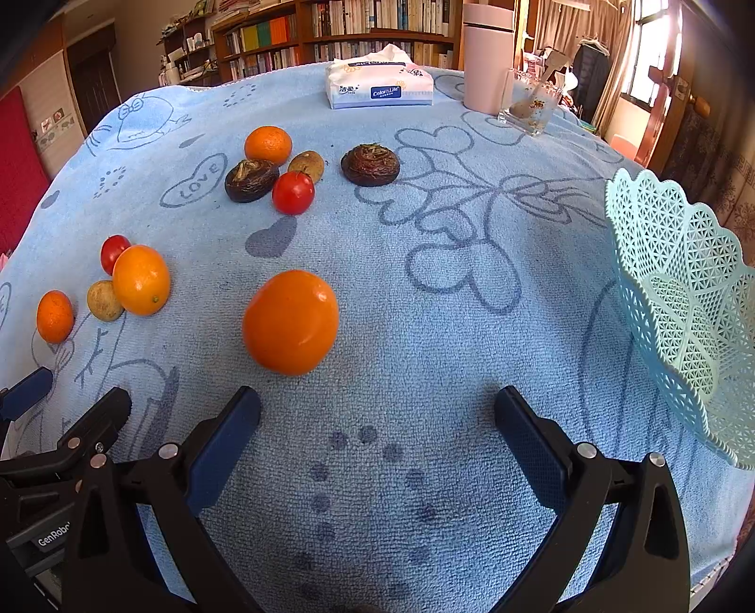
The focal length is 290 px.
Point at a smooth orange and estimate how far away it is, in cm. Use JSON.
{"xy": [289, 324], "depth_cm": 9.8}
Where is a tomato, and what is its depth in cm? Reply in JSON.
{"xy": [295, 188], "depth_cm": 15.8}
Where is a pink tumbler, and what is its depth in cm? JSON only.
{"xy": [483, 73], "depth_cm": 24.9}
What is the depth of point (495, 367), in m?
0.115
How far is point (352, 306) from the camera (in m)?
0.134
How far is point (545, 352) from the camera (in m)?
0.119
